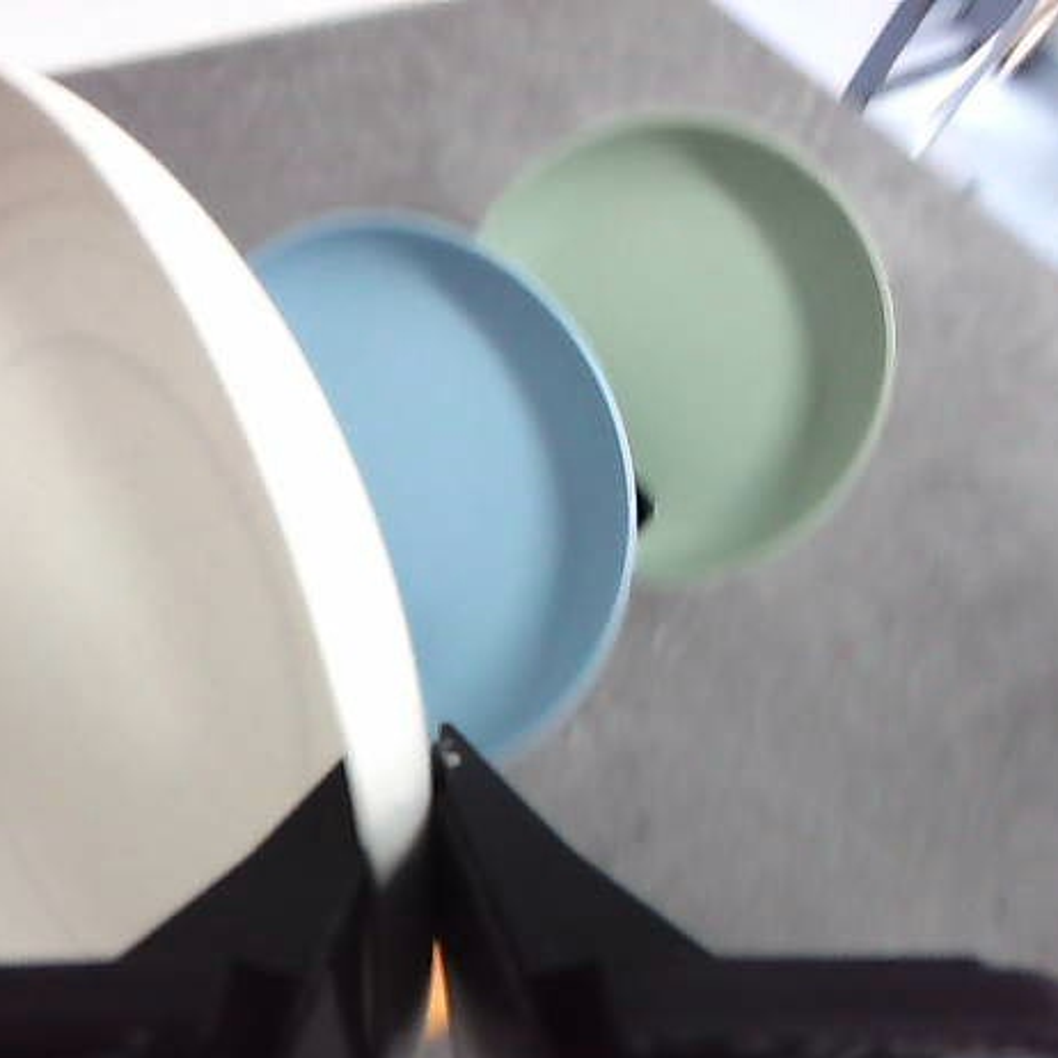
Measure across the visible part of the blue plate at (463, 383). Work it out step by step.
Real size ~ 17.0 cm
Opposite edges: (388, 216), (576, 702)
Size in the image = sqrt((576 - 388)**2 + (702 - 216)**2) = 521 px
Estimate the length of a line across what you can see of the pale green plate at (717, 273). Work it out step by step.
Real size ~ 18.1 cm
Opposite edges: (620, 123), (811, 525)
Size in the image = sqrt((811 - 620)**2 + (525 - 123)**2) = 445 px
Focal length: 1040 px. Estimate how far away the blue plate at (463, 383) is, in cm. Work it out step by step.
Depth = focal length * real size / size in the image = 1040 * 17.0 / 521 = 33.9 cm
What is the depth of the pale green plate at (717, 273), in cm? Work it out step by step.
Depth = focal length * real size / size in the image = 1040 * 18.1 / 445 = 42.3 cm
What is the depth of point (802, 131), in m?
0.800
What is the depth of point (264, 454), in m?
0.096
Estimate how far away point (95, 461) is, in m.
0.179
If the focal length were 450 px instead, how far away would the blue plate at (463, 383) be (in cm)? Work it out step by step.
Depth = focal length * real size / size in the image = 450 * 17.0 / 521 = 14.7 cm
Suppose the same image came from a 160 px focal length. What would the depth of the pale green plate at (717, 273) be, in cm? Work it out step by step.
Depth = focal length * real size / size in the image = 160 * 18.1 / 445 = 6.5 cm
